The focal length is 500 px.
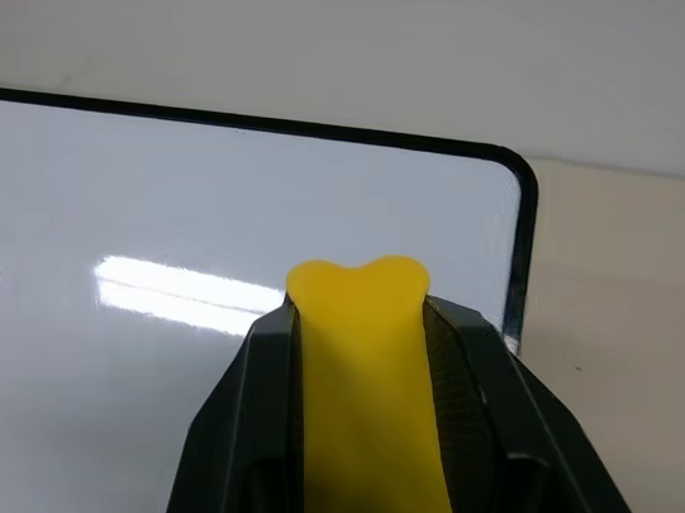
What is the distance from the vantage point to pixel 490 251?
141mm

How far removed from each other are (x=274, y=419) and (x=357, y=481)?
3.2 cm

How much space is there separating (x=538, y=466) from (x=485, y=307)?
0.250 feet

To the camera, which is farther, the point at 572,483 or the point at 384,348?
the point at 384,348

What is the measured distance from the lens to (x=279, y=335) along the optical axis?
80mm

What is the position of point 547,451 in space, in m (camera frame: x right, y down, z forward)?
(0.026, 0.025, 0.063)

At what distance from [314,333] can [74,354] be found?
0.097 m

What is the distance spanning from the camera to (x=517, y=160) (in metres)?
0.162

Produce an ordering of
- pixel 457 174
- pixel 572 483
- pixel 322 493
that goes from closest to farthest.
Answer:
pixel 572 483 < pixel 322 493 < pixel 457 174

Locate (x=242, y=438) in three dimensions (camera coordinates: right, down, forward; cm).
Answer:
(-1.3, 2.3, 6.1)

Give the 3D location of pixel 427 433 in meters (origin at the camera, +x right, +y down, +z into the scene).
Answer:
(0.015, 0.032, 0.090)

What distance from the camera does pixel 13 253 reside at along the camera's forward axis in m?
0.165

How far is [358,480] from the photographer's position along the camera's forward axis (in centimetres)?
8.6

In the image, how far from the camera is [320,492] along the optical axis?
0.278 ft

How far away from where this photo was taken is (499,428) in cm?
6.4

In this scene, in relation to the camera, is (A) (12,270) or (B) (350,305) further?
(A) (12,270)

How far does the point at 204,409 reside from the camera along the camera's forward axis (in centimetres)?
6.7

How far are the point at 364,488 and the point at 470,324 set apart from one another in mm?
34

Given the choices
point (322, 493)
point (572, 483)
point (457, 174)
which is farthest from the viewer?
point (457, 174)

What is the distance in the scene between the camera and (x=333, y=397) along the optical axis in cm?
9.2

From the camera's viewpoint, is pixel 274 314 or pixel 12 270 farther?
pixel 12 270

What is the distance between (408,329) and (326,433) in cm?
2.5
